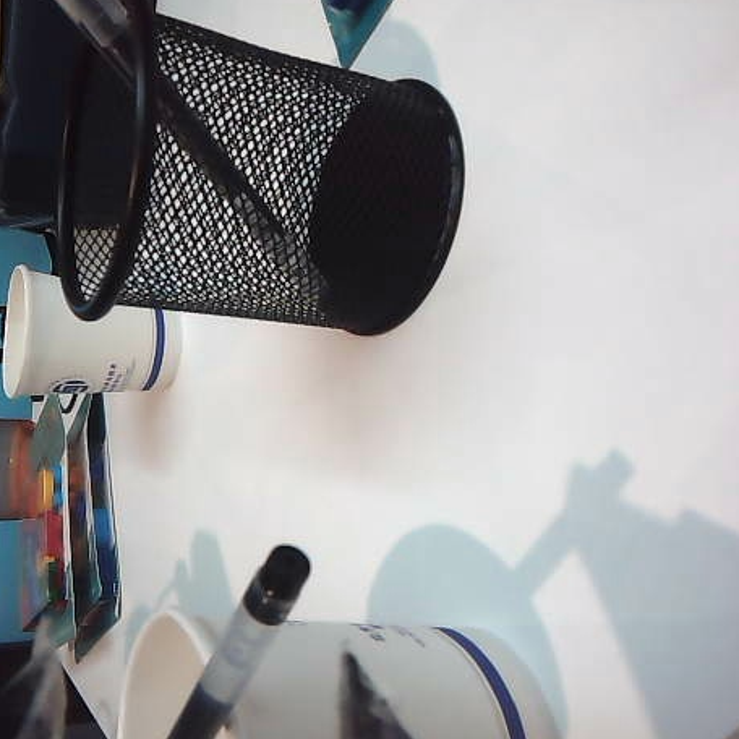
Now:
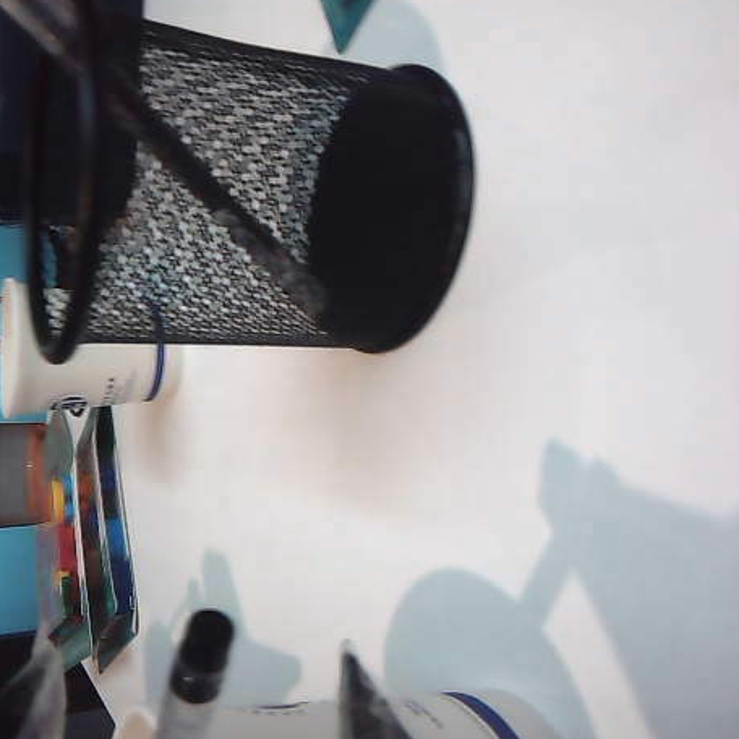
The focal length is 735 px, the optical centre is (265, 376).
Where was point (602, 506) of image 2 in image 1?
[565, 457]
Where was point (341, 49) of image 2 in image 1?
[345, 64]
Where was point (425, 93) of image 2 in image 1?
[423, 103]
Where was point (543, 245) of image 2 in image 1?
[522, 235]
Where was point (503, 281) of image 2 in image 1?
[486, 267]
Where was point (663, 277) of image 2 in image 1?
[622, 260]
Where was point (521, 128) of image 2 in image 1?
[506, 135]
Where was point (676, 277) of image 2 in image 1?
[633, 259]
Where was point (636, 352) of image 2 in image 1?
[597, 323]
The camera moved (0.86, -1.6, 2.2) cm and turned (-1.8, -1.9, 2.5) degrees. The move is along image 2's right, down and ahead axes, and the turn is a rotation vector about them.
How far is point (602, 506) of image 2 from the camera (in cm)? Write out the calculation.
In image 1: (565, 457)
Lens distortion: small
Without the rotation = (565, 457) rotated by (1.8, 1.9, -2.5) degrees = (596, 421)
Disparity in y = 421 - 506 = -85 px
Pixels from centre = 421 - 376 = 45 px
Depth = (focal length * move down - pixels from centre * move ahead) / disparity = (735 * (-1.6) - 45 * 2.2) / (-85) = (-1176 - 99) / (-85) = -1275 / (-85) = 15.0 cm
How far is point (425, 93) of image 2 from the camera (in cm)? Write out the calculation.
In image 1: (423, 103)
Lens distortion: small
Without the rotation = (423, 103) rotated by (1.8, 1.9, -2.5) degrees = (438, 67)
Disparity in y = 67 - 93 = -26 px
Pixels from centre = 67 - 376 = -309 px
Depth = (focal length * move down - pixels from centre * move ahead) / disparity = (735 * (-1.6) - (-309) * 2.2) / (-26) = (-1176 - (-679.8)) / (-26) = -496.2 / (-26) = 19.1 cm
